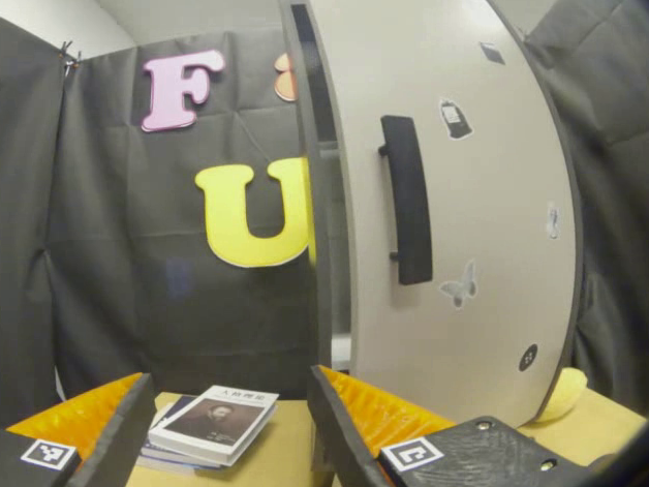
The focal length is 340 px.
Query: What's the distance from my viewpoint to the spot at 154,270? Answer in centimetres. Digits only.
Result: 88.7
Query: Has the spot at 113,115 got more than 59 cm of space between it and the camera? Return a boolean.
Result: True
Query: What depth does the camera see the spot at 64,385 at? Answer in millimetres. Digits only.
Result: 814
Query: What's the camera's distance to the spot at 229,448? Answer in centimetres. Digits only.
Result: 47.4
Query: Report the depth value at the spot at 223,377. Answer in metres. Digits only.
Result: 0.925
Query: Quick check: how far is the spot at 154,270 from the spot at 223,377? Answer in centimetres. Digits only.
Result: 44.4
